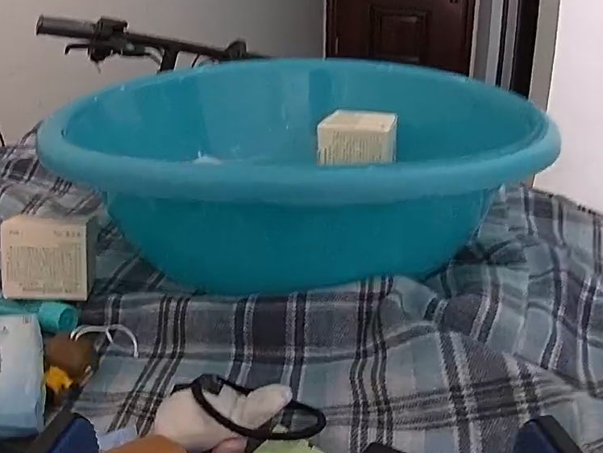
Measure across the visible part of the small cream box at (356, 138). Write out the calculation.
Actual size ≈ 6.2 cm
Edge pixels: (317, 138), (396, 138)
Apparent size = 396 − 317 = 79 px
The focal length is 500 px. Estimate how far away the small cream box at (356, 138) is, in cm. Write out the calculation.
Distance from the camera = focal length × actual size ÷ apparent size = 500 × 6.2 ÷ 79 = 39.2 cm
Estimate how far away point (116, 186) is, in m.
0.194
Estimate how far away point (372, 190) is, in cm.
18.1
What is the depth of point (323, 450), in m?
0.188
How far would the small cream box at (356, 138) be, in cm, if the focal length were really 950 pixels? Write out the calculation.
Distance from the camera = focal length × actual size ÷ apparent size = 950 × 6.2 ÷ 79 = 74.6 cm
